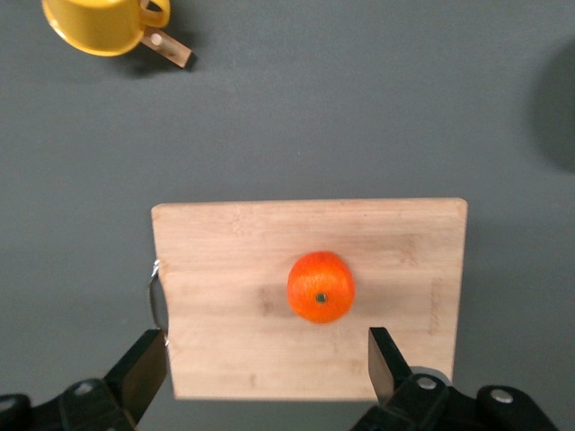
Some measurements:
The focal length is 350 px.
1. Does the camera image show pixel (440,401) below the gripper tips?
Yes
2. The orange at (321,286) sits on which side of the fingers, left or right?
Right
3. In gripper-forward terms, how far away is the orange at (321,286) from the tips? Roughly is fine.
~16 centimetres
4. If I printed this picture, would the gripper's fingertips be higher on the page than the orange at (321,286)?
No
